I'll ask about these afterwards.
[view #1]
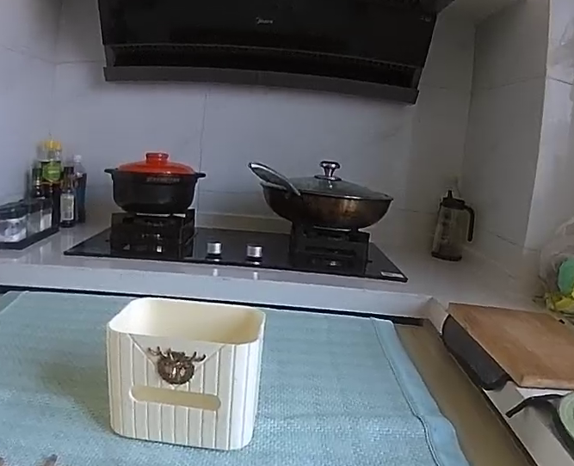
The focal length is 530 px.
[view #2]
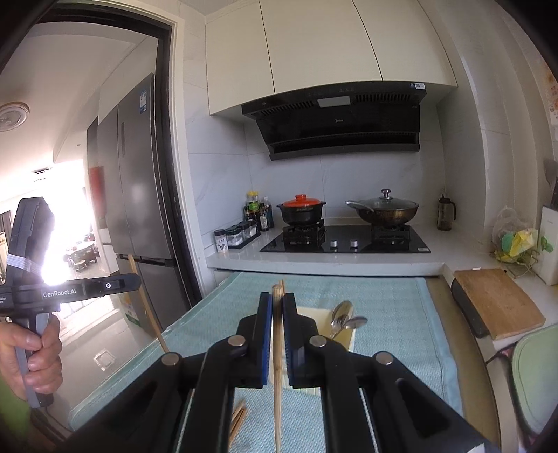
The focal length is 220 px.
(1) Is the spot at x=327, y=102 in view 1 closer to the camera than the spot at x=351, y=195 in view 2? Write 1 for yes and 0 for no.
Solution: 0
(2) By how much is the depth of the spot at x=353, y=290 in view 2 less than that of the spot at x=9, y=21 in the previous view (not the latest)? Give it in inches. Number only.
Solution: 19.2
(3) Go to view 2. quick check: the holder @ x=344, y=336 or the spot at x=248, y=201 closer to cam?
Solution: holder @ x=344, y=336
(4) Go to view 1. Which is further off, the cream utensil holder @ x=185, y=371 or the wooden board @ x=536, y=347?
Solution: wooden board
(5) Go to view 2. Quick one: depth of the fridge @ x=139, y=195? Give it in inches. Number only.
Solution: 39.7
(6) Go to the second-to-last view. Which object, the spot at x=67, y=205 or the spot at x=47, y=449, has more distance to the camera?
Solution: spot at x=67, y=205
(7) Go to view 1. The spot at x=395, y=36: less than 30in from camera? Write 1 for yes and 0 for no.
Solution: 0
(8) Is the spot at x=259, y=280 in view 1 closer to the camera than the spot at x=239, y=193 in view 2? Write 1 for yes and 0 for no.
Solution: 1
